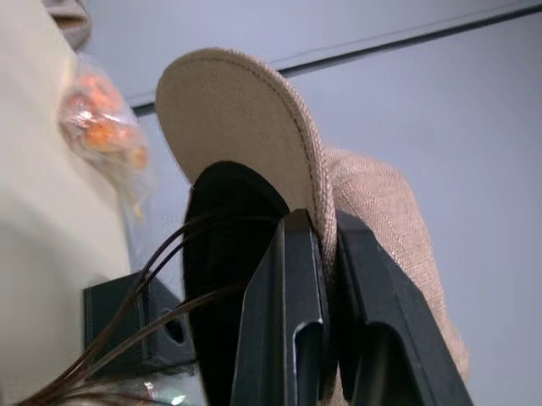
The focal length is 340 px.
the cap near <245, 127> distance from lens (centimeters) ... 12
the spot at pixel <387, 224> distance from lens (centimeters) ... 12
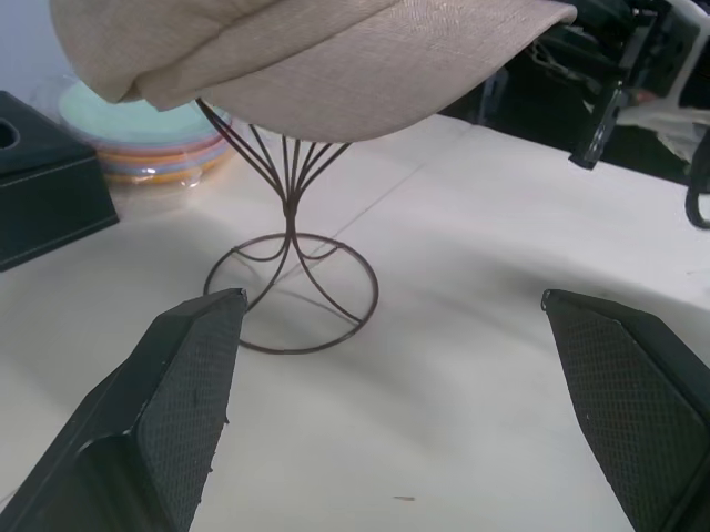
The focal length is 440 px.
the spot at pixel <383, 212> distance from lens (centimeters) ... 47
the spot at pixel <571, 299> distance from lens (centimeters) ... 9
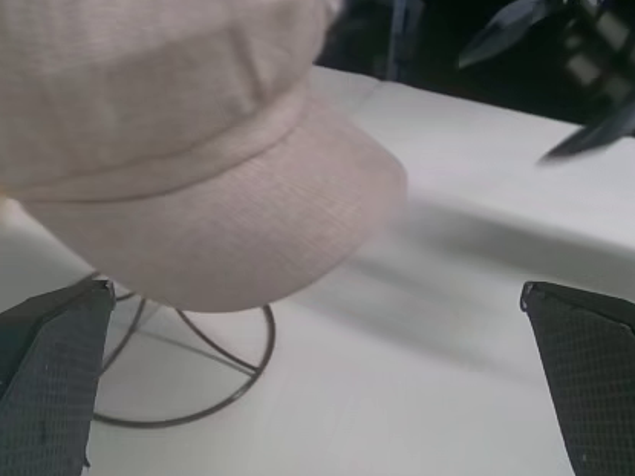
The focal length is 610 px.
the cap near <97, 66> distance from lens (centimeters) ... 15
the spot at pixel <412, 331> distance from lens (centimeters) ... 40
